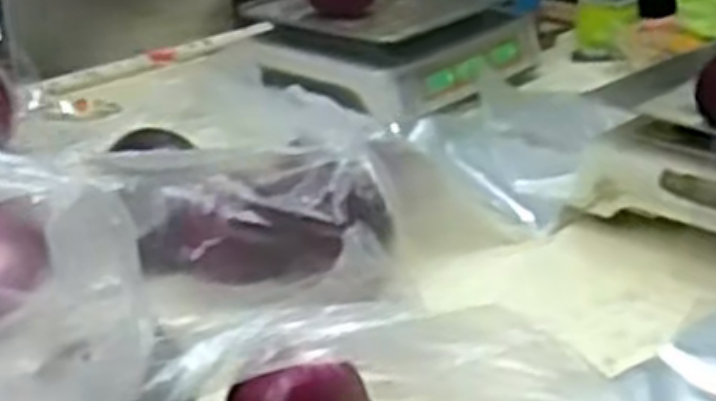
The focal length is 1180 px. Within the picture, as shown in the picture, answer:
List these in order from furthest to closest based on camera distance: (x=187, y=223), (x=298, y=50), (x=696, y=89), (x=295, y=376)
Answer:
(x=298, y=50) > (x=696, y=89) > (x=187, y=223) > (x=295, y=376)

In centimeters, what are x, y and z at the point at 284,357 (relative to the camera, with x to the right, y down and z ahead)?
(-4.5, 9.7, 73.4)

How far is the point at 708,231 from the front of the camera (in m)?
0.990

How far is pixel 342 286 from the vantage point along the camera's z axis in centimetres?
79.2

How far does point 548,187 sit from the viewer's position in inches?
43.10

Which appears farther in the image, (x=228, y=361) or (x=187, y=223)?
(x=187, y=223)

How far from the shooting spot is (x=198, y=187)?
0.864 metres

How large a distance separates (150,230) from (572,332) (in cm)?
32.0

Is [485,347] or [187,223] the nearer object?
[485,347]

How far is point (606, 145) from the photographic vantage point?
1.028m

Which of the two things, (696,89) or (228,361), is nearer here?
(228,361)

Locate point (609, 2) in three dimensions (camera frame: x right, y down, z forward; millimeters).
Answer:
(312, -246, 1453)

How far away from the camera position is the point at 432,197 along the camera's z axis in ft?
3.337

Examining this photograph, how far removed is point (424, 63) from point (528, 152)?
0.170 metres

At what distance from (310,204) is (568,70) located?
68.1 centimetres

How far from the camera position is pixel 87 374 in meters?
0.697

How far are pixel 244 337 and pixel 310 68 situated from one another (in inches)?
23.56

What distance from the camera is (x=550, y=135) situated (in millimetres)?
1221

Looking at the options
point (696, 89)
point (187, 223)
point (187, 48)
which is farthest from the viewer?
point (187, 48)

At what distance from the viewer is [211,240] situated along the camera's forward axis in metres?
0.850

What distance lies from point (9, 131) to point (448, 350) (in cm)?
62.2

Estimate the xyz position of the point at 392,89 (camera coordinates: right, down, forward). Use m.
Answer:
(0.037, -0.119, 1.255)
